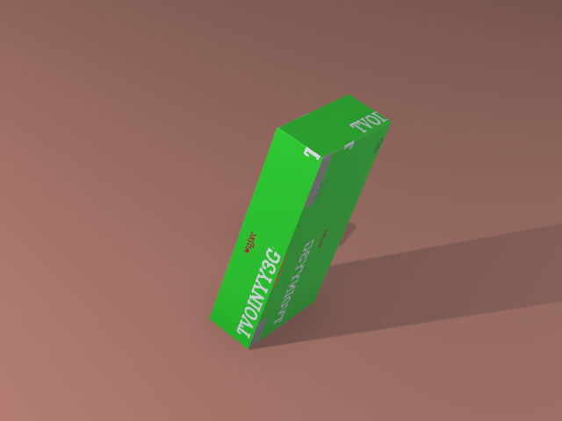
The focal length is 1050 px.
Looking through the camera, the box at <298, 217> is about 71.4 cm away.
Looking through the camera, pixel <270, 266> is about 74.5 cm away.
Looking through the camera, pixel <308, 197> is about 70.6 cm away.
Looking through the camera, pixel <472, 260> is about 96.9 cm away.
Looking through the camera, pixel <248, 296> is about 76.9 cm away.
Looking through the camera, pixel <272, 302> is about 77.1 cm away.
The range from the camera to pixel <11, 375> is 70.2 cm.
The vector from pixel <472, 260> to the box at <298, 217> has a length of 30.6 cm.
